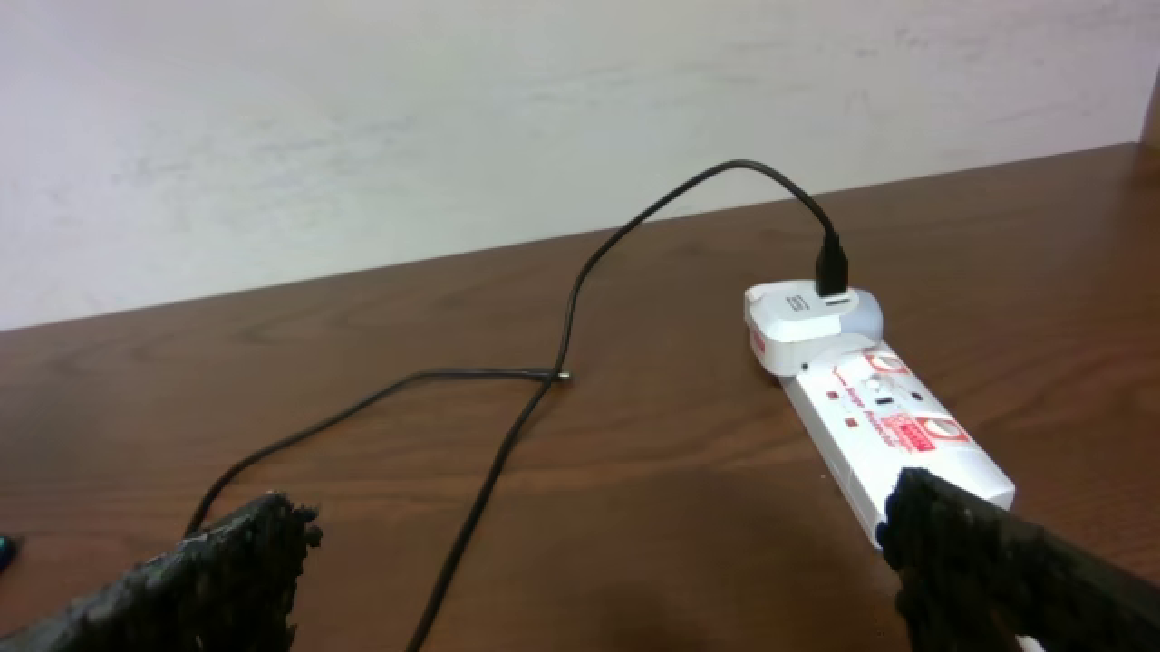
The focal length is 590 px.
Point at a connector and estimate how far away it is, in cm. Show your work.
Position in the image: (831, 268)
Opposite edges: (831, 236), (831, 294)
Apparent span = 294 − 236 = 58 px
Actual span ≈ 3.4 cm
Distance = focal length × actual span / apparent span = 590 × 3.4 / 58 = 34.6 cm
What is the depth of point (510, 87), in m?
0.532
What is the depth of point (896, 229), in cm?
50.9
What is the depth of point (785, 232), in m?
0.538
